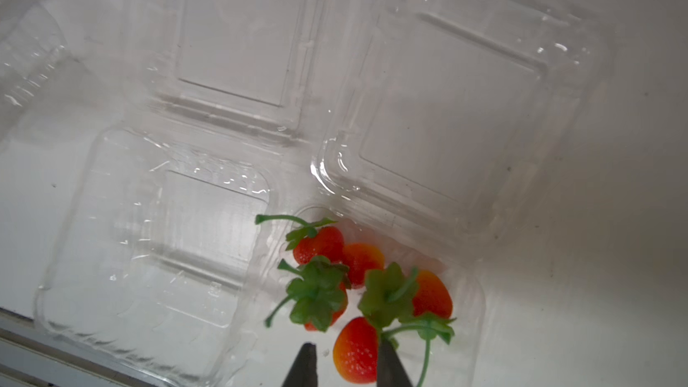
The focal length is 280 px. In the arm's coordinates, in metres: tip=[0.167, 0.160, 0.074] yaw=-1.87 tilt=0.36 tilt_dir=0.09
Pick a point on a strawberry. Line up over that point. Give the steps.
Strawberry: at (355, 351)
Going straight down, the gripper lands at: (349, 307)
Error right in the image ≈ 0.004 m
Error up in the image ≈ -0.020 m
Image right, in the arm's axes = (cos(yaw), sin(yaw)) = (cos(-1.87), sin(-1.87)) = (-0.295, -0.956)
Image up, in the arm's axes = (-sin(yaw), cos(yaw)) = (0.956, -0.295)
Move = error right × image right + error up × image up = 0.004 × (-0.295, -0.956) + (-0.020) × (0.956, -0.295) = (-0.020, 0.002) m
Goal = tip + move = (0.167, 0.160) + (-0.020, 0.002) = (0.147, 0.162) m
Distance to move = √((-0.020)² + 0.002²) = 0.02010 m
Lined up before the move (within 0.02 m)? 0.02010 ≥ 0.02, so no
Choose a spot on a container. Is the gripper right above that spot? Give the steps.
Container: at (369, 92)
Going straight down, the gripper lands at: (349, 307)
Error right in the image ≈ 0.006 m
Error up in the image ≈ 0.098 m
Image right, in the arm's axes = (cos(yaw), sin(yaw)) = (cos(-1.87), sin(-1.87)) = (-0.295, -0.956)
Image up, in the arm's axes = (-sin(yaw), cos(yaw)) = (0.956, -0.295)
Move = error right × image right + error up × image up = 0.006 × (-0.295, -0.956) + 0.098 × (0.956, -0.295) = (0.092, -0.035) m
Goal = tip + move = (0.167, 0.160) + (0.092, -0.035) = (0.259, 0.125) m
Distance to move = √(0.092² + (-0.035)²) = 0.098 m
Lined up (within 0.02 m)? 0.098 ≥ 0.02, so no
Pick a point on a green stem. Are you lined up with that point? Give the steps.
Green stem: at (289, 297)
Going straight down, the gripper lands at: (349, 307)
Error right in the image ≈ -0.029 m
Error up in the image ≈ 0.003 m
Image right, in the arm's axes = (cos(yaw), sin(yaw)) = (cos(-1.87), sin(-1.87)) = (-0.295, -0.956)
Image up, in the arm's axes = (-sin(yaw), cos(yaw)) = (0.956, -0.295)
Move = error right × image right + error up × image up = -0.029 × (-0.295, -0.956) + 0.003 × (0.956, -0.295) = (0.011, 0.027) m
Goal = tip + move = (0.167, 0.160) + (0.011, 0.027) = (0.178, 0.187) m
Distance to move = √(0.011² + 0.027²) = 0.029 m
Lined up (within 0.02 m)? 0.029 ≥ 0.02, so no
